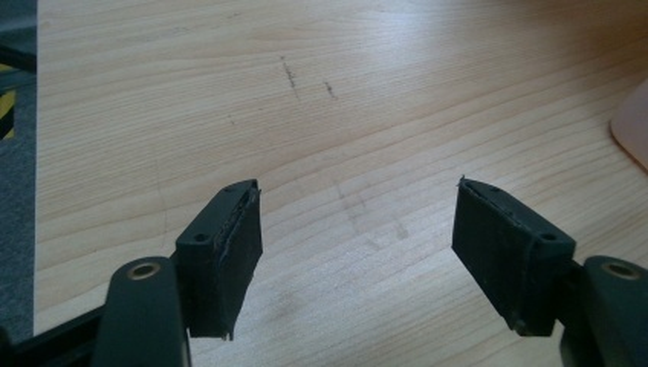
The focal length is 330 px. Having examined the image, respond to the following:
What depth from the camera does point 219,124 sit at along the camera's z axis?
194 mm

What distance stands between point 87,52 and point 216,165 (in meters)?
0.134

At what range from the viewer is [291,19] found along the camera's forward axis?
0.796ft

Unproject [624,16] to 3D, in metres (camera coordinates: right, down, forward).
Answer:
(0.230, -0.129, 0.254)

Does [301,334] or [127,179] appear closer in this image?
[301,334]

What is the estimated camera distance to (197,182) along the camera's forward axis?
0.574 ft

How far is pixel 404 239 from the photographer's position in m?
0.162

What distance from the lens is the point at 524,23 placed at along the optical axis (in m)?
0.246

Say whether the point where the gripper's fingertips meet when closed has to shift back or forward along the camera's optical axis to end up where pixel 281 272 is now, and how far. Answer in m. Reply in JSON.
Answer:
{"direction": "forward", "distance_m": 0.040}

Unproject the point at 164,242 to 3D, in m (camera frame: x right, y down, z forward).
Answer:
(-0.077, 0.028, 0.159)

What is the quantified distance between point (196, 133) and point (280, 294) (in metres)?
0.104

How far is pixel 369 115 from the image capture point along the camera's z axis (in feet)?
0.655

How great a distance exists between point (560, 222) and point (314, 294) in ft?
0.428

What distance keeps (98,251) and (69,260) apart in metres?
0.013

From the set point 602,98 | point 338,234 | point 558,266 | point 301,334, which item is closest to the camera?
point 558,266

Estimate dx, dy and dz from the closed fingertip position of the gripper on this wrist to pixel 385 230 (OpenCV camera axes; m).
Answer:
(0.021, 0.016, 0.051)

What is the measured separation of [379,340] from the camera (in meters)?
0.140

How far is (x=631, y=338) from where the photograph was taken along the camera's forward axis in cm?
5.0

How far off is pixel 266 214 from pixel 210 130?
0.064 m

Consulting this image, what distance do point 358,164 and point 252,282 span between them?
0.082m

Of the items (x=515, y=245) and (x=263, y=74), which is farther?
(x=263, y=74)

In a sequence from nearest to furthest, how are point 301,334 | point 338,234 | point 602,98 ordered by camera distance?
1. point 301,334
2. point 338,234
3. point 602,98

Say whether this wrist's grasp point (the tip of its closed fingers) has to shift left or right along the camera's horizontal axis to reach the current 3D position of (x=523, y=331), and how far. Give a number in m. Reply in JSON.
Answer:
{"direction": "right", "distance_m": 0.036}

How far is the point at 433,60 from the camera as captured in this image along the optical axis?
0.737 ft

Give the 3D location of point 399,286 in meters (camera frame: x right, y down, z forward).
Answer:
(0.034, 0.047, 0.151)

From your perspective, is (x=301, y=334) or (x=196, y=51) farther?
(x=196, y=51)

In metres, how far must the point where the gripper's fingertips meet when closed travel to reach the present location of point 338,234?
0.052
